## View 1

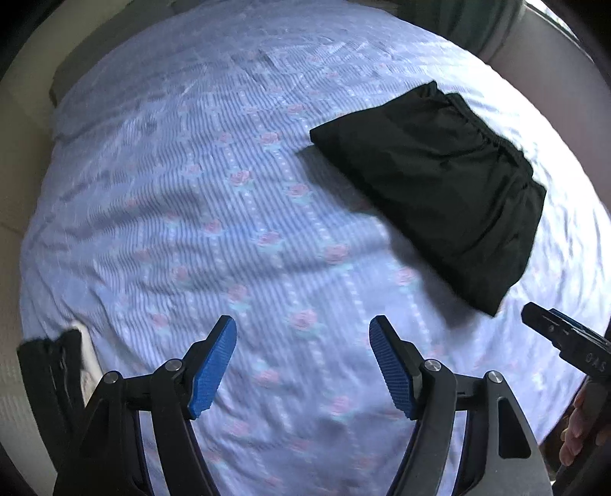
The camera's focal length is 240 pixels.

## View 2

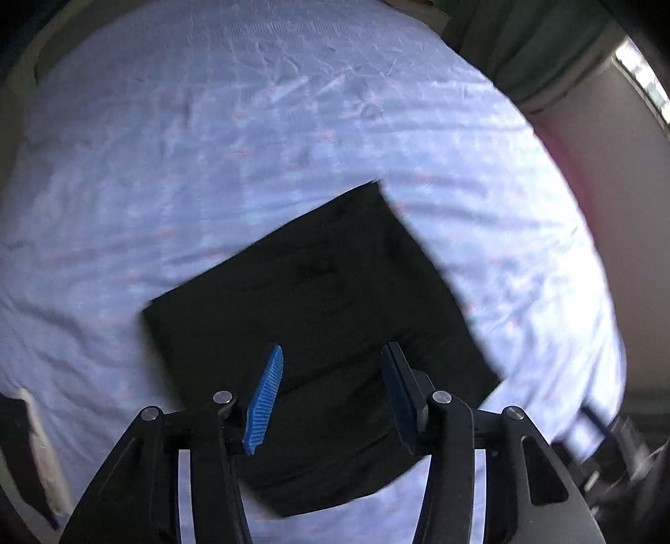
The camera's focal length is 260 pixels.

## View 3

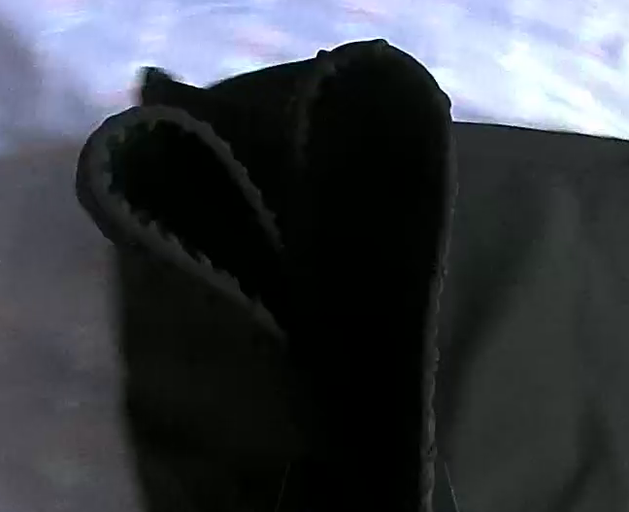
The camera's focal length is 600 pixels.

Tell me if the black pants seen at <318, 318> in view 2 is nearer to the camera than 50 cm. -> Yes.
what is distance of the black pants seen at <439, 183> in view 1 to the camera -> 21.5 cm.
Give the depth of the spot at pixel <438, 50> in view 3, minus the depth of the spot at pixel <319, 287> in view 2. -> 7.7 cm.
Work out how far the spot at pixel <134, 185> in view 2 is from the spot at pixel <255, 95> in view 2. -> 21.5 cm.
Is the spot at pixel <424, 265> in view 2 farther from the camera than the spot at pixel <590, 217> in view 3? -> No.
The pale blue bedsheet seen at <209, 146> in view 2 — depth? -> 26.7 cm.
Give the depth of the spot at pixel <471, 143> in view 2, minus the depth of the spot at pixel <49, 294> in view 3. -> 6.4 cm.
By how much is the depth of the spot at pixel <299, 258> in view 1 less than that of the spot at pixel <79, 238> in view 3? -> 4.1 cm.
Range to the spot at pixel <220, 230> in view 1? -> 23.5 cm.
